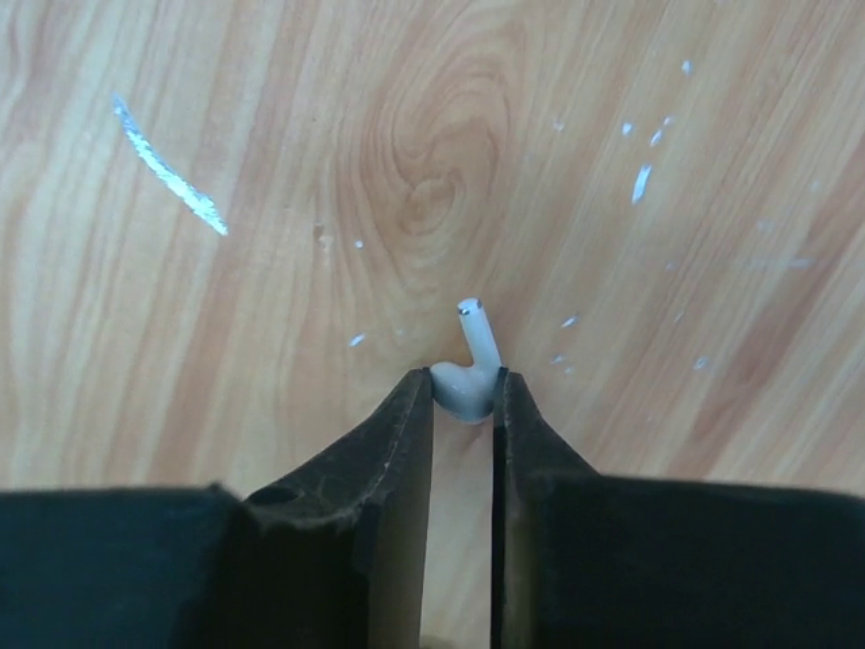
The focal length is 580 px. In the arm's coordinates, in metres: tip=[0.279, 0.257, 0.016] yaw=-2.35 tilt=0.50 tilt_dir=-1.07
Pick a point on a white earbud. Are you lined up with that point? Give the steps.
White earbud: at (461, 384)
Where the gripper would land: (454, 387)
Gap right in the image ≈ 0.002 m
Gap up in the image ≈ 0.001 m
Image right, in the arm's axes = (cos(yaw), sin(yaw)) = (cos(-2.35), sin(-2.35)) = (-0.703, -0.711)
Image up, in the arm's axes = (-sin(yaw), cos(yaw)) = (0.711, -0.703)
Move = gap right * image right + gap up * image up = 0.002 * (-0.703, -0.711) + 0.001 * (0.711, -0.703) = (-0.001, -0.002) m
New position = tip + move = (0.279, 0.257) + (-0.001, -0.002) = (0.278, 0.255) m
Distance to move = sqrt((-0.001)^2 + (-0.002)^2) = 0.002 m
Lined up (within 0.02 m)? 0.002 < 0.02, so yes
